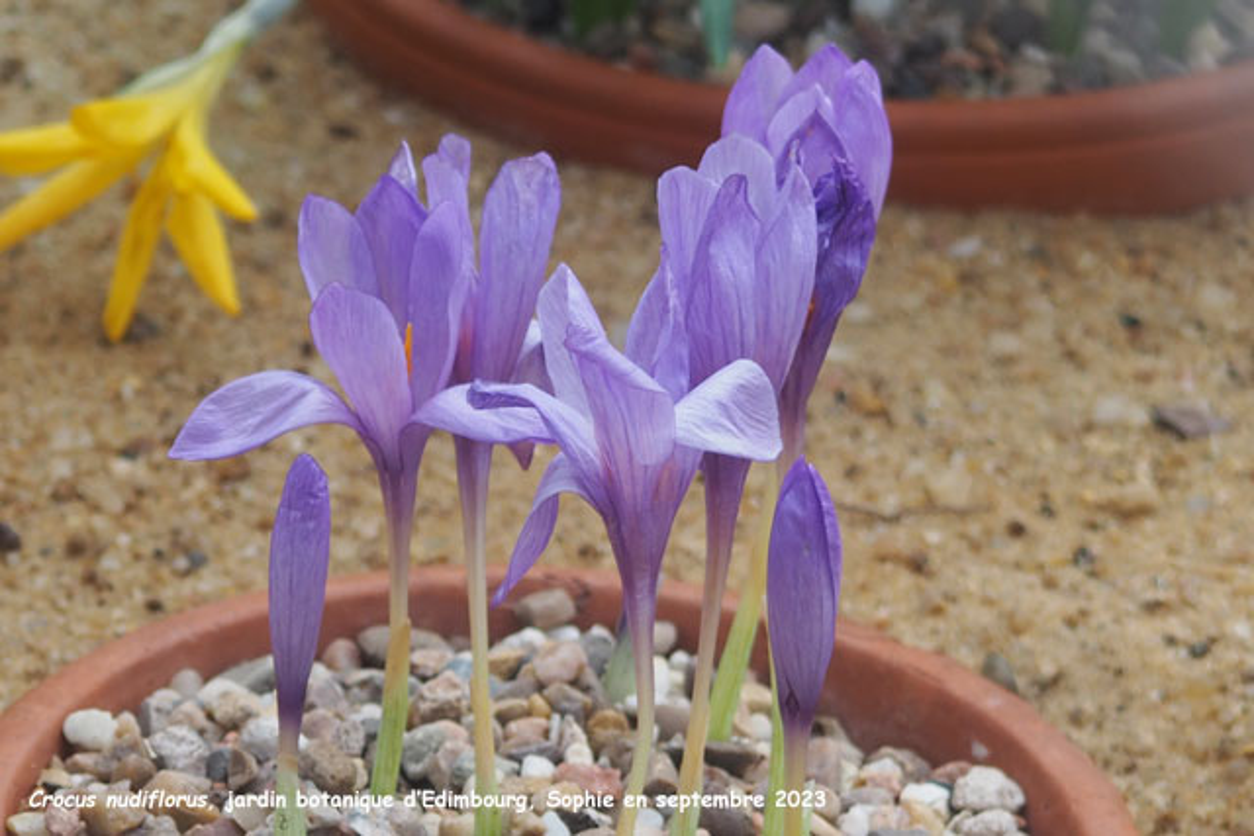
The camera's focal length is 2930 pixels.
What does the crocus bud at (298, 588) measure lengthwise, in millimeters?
Roughly 48 millimeters.

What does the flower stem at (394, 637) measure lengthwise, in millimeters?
Roughly 57 millimeters.

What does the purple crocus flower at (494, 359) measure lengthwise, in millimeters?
Roughly 113 millimeters.

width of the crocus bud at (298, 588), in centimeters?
Roughly 0.9 centimeters.

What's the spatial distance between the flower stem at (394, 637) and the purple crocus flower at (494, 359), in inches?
Roughly 2.1 inches.

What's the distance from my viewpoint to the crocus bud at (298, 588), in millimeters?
Roughly 480 millimeters.

